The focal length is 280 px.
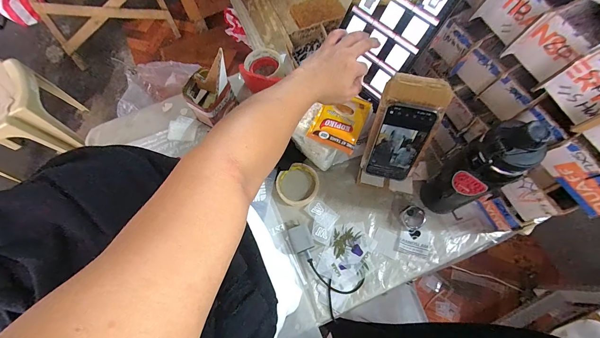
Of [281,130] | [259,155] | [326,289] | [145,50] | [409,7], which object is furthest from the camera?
[145,50]

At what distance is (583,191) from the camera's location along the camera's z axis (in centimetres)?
41.8

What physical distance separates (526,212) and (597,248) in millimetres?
1000

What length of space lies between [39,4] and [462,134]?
2533mm

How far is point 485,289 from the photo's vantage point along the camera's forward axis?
1237 millimetres

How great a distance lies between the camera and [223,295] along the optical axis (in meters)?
0.313

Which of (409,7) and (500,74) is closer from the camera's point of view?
(500,74)

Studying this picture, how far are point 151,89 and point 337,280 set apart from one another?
35.75 inches

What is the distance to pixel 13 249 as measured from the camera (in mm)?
318

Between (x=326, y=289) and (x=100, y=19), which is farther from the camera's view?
(x=100, y=19)

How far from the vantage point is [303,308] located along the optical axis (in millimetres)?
542

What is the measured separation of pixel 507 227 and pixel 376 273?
0.861 ft

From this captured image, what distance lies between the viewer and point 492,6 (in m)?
0.430

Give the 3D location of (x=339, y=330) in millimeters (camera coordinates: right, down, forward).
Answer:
(111, 459, 807)

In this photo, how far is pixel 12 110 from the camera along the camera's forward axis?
1.187 metres

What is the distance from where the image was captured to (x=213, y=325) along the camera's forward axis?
29.0cm

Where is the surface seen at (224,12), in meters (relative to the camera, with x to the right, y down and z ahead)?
(-0.471, -0.976, 1.772)

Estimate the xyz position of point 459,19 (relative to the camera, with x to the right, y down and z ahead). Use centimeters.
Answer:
(27.3, -25.6, 48.7)

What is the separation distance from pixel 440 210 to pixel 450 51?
30.7cm

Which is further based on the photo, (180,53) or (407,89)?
(180,53)

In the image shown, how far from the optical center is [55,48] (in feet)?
6.533

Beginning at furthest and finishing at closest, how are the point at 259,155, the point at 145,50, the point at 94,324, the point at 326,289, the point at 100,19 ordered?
the point at 145,50 > the point at 100,19 > the point at 326,289 > the point at 259,155 > the point at 94,324

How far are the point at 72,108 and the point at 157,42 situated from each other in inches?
27.97
